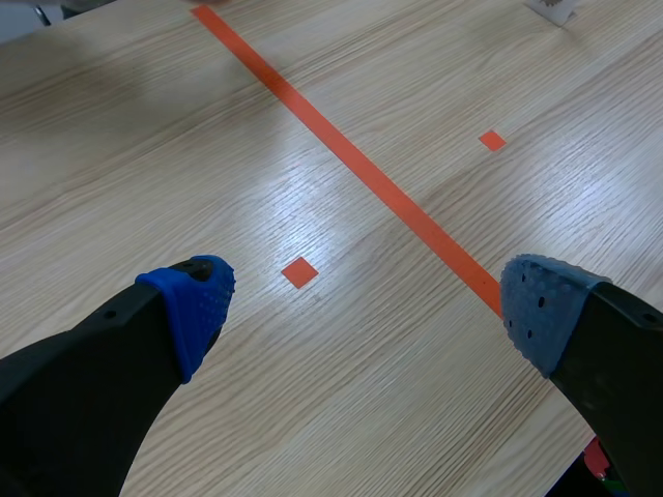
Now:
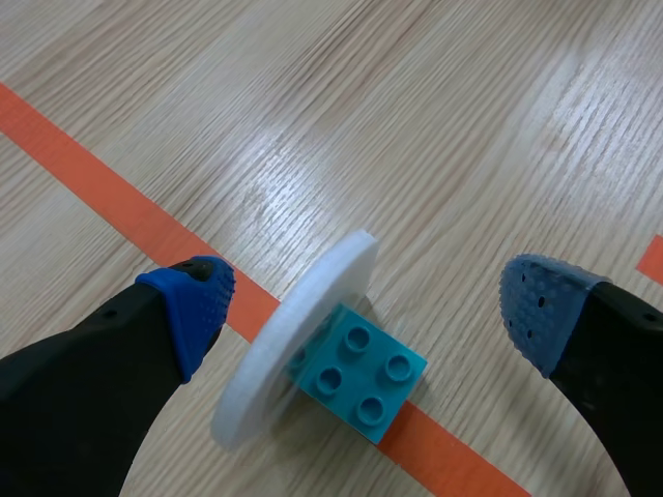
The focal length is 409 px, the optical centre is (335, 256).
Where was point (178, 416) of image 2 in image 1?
[268, 137]
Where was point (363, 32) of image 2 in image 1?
[388, 19]
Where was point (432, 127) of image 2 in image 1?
[408, 63]
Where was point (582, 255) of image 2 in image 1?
[457, 121]
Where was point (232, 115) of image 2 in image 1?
[317, 38]
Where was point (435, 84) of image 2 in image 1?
[415, 47]
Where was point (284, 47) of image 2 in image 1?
[349, 16]
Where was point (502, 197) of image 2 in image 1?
[430, 94]
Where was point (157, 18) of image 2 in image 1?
out of view
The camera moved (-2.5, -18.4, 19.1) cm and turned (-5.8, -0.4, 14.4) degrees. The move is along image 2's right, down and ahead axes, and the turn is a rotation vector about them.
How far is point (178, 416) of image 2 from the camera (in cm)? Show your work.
Match in image 1: (268, 137)
Lens distortion: small
Corrected for the turn = (268, 137) rotated by (5.8, 0.4, -14.4) degrees = (235, 112)
Disparity in y = 112 - 416 = -304 px
Pixels from centre = 112 - 256 = -144 px
Depth = (focal length × move down - pixels from centre × move ahead) / disparity = (409 × (-18.4) - (-144) × 19.1) / (-304) = (-7525.6 - (-2750.4)) / (-304) = -4775.2 / (-304) = 15.7 cm
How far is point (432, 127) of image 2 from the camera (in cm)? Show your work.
Match in image 1: (408, 63)
Lens distortion: small
Corrected for the turn = (408, 63) rotated by (5.8, 0.4, -14.4) degrees = (357, -4)
Disparity in y = -4 - 127 = -131 px
Pixels from centre = -4 - 256 = -260 px
Depth = (focal length × move down - pixels from centre × move ahead) / disparity = (409 × (-18.4) - (-260) × 19.1) / (-131) = (-7525.6 - (-4966)) / (-131) = -2559.6 / (-131) = 19.5 cm
